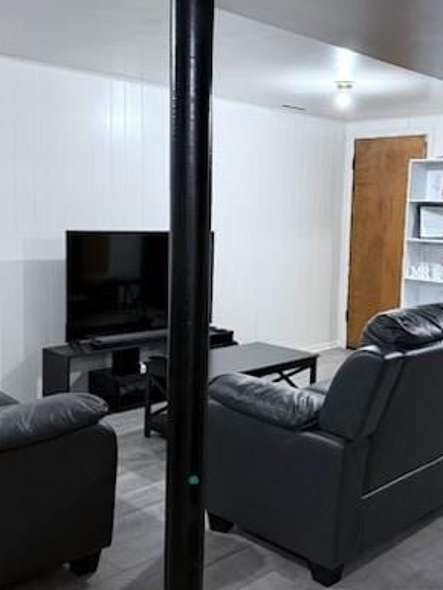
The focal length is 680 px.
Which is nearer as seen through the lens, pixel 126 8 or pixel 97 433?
pixel 97 433

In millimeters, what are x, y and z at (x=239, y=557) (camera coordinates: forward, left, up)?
(2921, -78, -1122)

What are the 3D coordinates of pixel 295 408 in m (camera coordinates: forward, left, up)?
(2.75, -0.30, -0.46)

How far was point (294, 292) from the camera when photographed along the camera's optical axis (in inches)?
267

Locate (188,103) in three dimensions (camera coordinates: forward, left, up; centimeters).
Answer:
(175, 8, 49)

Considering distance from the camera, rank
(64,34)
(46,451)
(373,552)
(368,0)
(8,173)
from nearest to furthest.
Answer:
(368,0), (46,451), (373,552), (64,34), (8,173)

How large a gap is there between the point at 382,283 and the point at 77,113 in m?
3.49

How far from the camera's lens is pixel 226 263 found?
608 centimetres

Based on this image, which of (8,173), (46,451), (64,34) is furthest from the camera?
(8,173)

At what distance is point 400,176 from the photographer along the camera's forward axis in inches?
258

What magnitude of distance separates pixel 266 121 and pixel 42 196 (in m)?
2.39

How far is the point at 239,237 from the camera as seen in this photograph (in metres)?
6.16

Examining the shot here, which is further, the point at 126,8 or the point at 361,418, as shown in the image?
the point at 126,8

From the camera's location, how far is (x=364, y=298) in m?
7.02

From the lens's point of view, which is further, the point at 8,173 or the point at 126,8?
the point at 8,173

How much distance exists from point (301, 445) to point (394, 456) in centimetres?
42

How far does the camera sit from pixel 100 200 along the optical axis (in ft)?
16.8

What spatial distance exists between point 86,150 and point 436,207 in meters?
3.26

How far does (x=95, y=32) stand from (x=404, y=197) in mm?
3808

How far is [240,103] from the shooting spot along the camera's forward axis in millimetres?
5996

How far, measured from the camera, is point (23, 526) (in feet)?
8.17

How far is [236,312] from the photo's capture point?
20.4 feet

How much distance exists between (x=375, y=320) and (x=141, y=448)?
6.82 ft
